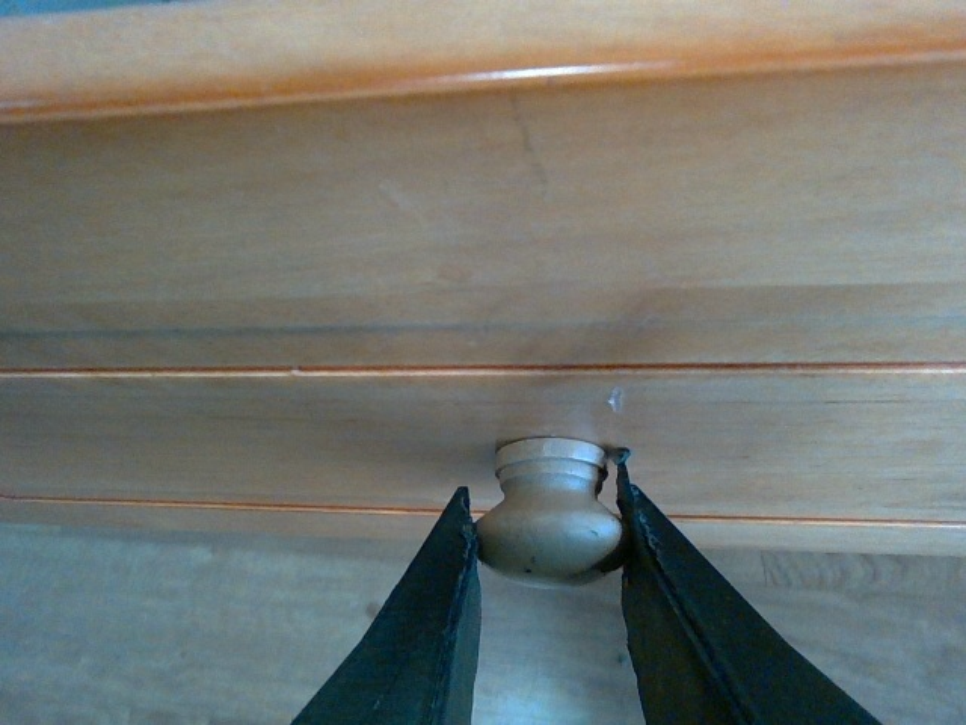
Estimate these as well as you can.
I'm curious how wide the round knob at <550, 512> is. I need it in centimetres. 1.8
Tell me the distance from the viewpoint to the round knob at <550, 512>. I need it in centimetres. 8.4
